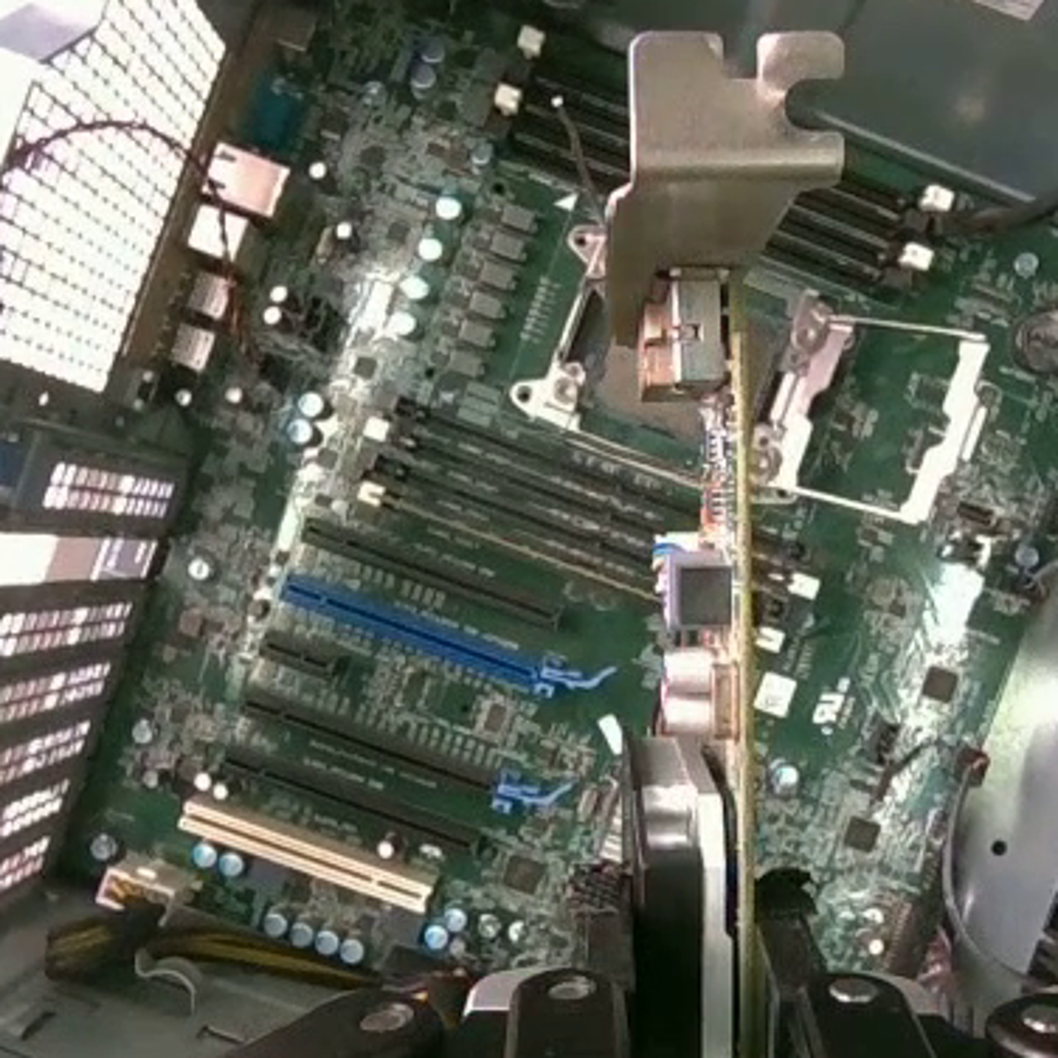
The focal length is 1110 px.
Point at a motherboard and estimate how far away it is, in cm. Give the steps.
Location: (409, 648)
Edges: (171, 412), (1000, 684)
Size in the image = √((1000 − 171)² + (684 − 412)²) = 872 px
Actual size ≈ 29.7 cm
Distance from the camera = focal length × actual size ÷ size in the image = 1110 × 29.7 ÷ 872 = 37.8 cm
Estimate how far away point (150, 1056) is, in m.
0.297
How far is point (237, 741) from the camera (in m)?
0.374
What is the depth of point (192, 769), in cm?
37.3
